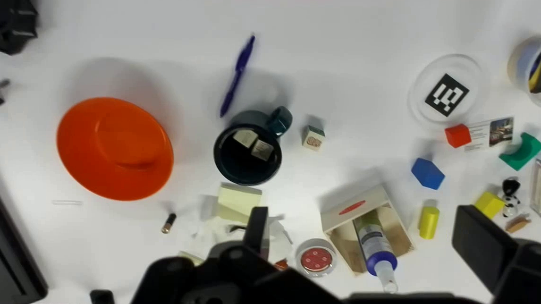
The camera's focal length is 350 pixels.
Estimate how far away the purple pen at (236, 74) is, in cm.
55.8
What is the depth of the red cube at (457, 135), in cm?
56.3
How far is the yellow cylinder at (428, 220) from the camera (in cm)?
71.0
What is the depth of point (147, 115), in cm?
53.2
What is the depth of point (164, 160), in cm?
59.5
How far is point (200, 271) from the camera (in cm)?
11.2
